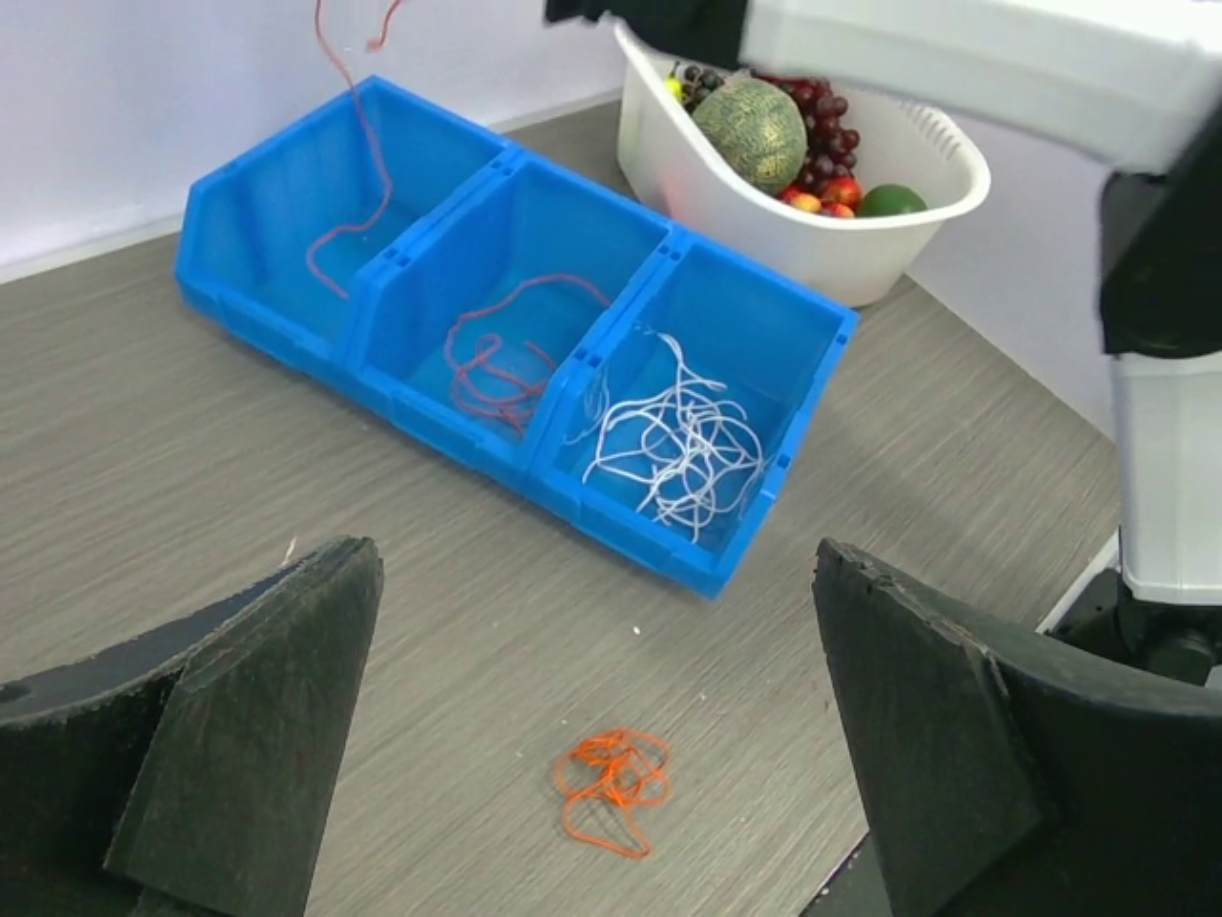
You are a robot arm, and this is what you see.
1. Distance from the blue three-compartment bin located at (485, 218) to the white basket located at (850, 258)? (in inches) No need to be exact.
12
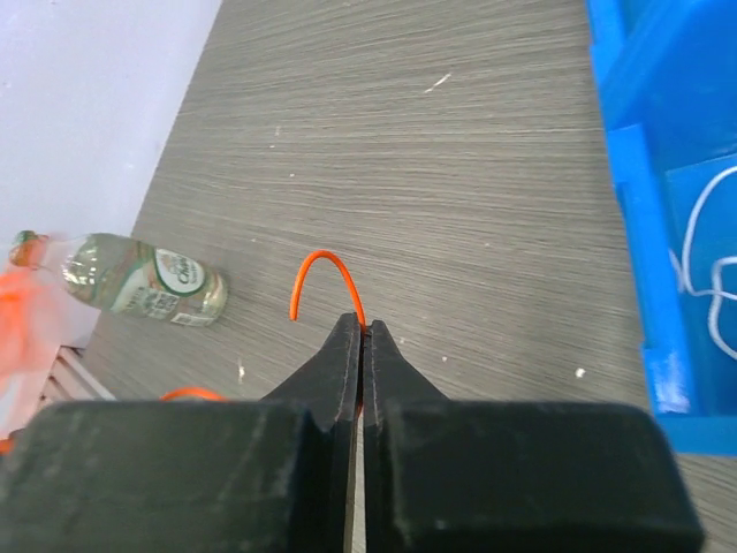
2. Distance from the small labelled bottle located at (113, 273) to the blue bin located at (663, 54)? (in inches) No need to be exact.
15
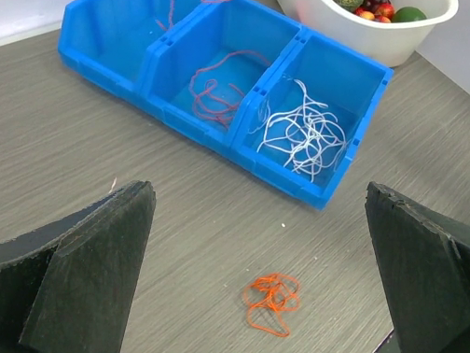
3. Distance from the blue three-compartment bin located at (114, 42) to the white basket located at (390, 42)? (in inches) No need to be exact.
19
